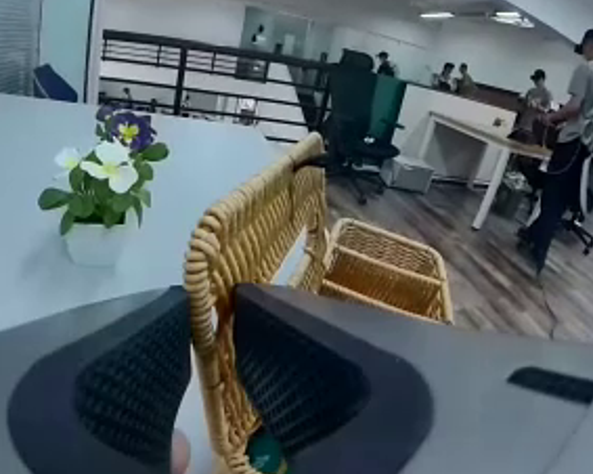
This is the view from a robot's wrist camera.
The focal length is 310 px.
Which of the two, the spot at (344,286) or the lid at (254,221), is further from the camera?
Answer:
The spot at (344,286)
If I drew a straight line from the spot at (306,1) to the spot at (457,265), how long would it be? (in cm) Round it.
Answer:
393 centimeters
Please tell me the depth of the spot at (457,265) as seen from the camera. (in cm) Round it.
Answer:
211 centimeters
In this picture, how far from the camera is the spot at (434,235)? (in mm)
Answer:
2388 millimeters
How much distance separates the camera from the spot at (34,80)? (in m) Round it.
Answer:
0.80 meters
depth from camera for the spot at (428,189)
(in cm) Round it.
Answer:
322 centimeters
